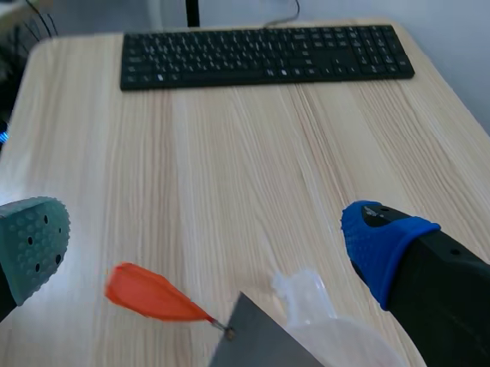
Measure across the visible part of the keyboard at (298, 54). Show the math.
Physical size ≈ 41.0 cm
Opposite edges: (122, 62), (403, 50)
Apparent size = √((403 - 122)² + (62 - 50)²) = 281 px
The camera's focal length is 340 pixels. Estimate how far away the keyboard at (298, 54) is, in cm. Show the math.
Depth = focal length × physical size / apparent size = 340 × 41.0 / 281 = 49.6 cm
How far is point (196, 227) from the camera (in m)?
0.341
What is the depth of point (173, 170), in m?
0.381
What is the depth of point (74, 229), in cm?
33.6
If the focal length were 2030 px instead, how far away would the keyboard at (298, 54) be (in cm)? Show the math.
Depth = focal length × physical size / apparent size = 2030 × 41.0 / 281 = 296.2 cm
